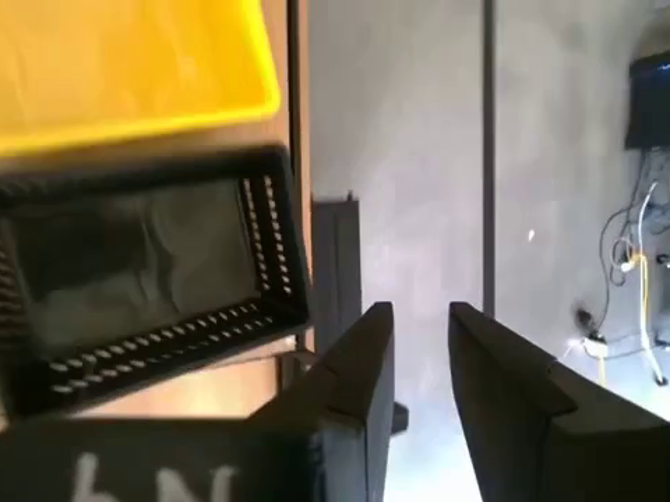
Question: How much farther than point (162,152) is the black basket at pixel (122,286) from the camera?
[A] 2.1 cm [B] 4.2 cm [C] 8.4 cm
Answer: B

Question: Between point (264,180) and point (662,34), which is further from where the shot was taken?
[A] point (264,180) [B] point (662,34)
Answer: B

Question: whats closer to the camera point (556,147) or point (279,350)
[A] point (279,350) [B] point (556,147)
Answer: A

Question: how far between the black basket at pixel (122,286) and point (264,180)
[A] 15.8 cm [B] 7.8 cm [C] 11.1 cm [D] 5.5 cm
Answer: C

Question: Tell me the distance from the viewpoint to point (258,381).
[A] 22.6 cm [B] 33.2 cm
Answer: B

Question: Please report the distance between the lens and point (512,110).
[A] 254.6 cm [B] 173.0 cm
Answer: B

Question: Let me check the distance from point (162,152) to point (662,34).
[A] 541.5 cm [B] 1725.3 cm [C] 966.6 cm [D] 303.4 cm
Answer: D

